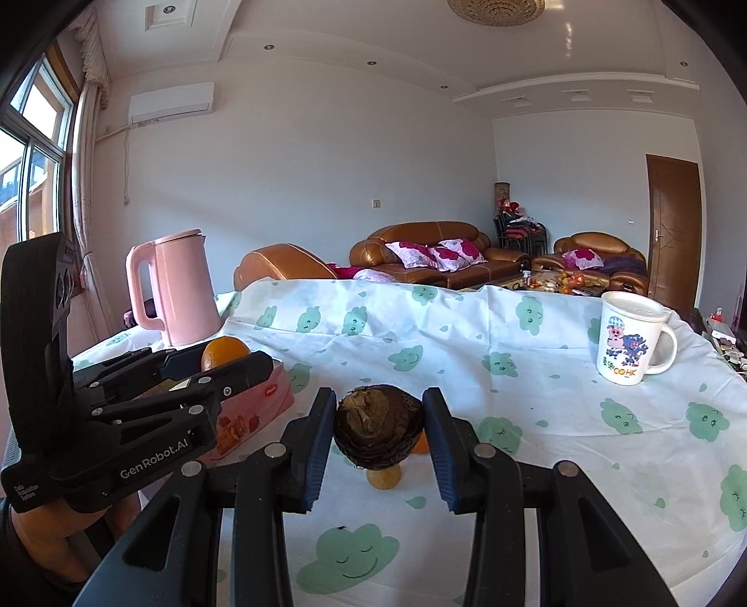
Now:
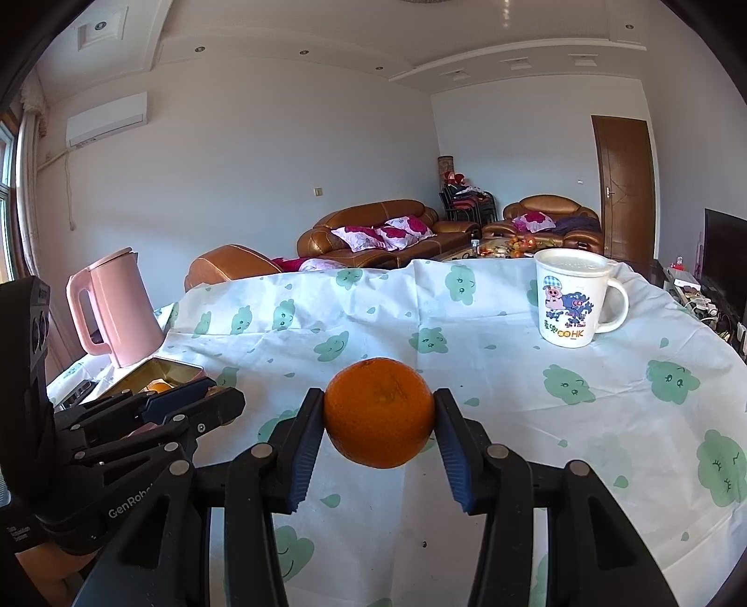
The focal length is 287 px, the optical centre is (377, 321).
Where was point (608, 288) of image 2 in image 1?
[661, 333]
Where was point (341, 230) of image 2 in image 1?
[396, 244]
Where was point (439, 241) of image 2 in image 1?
[489, 267]
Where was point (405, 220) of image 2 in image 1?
[458, 242]
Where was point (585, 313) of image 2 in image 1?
[640, 354]
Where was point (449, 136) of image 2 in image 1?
[507, 163]
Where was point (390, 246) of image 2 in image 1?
[442, 267]
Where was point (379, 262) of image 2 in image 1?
[430, 281]
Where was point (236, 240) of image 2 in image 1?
[292, 241]
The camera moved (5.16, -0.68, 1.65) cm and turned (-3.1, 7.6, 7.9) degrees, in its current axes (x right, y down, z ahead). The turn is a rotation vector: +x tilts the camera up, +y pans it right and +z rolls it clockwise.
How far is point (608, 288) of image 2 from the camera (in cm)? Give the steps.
In image 1: (661, 333)
Lens distortion: too large to triangulate
Depth by eye ≈ 25.0 cm
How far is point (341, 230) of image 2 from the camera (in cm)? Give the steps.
In image 1: (396, 244)
Lens distortion: small
With the camera's turn undone = (396, 244) rotated by (3.1, -7.6, -7.9) degrees = (346, 228)
Shift in x = 346 - 341 = 5 px, too small to triangulate
Depth by eye ≈ 264.0 cm
